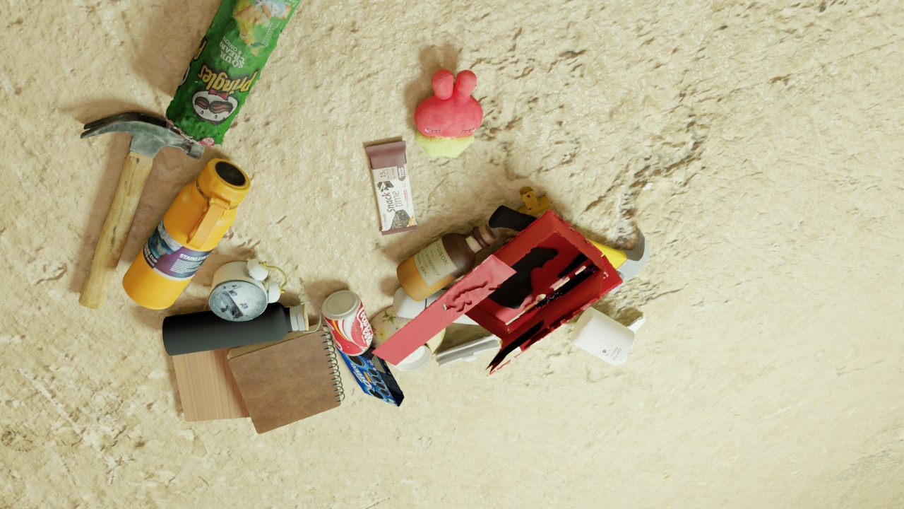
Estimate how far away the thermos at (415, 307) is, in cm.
108.8
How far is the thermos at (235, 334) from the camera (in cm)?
101.0
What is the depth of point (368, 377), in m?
1.125
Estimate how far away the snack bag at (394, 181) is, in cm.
92.7
